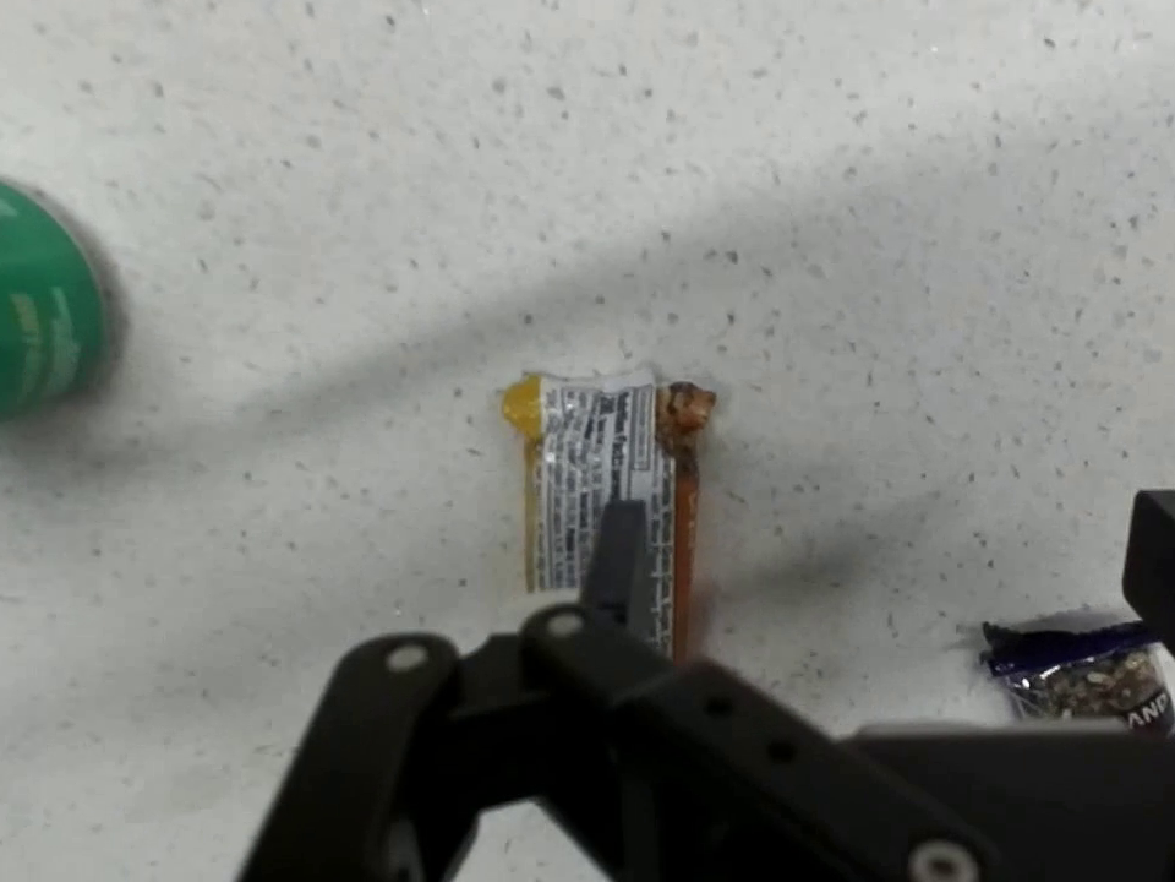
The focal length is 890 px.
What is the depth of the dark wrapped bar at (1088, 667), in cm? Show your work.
Actual span ≈ 4.5 cm
Edges: (981, 655), (1163, 677)
Span in pixels = √((1163 - 981)² + (677 - 655)²) = 183 px
Distance = focal length × actual span / span in pixels = 890 × 4.5 / 183 = 21.9 cm
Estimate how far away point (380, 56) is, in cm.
19.1
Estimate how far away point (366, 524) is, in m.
0.234
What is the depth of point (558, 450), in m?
0.201
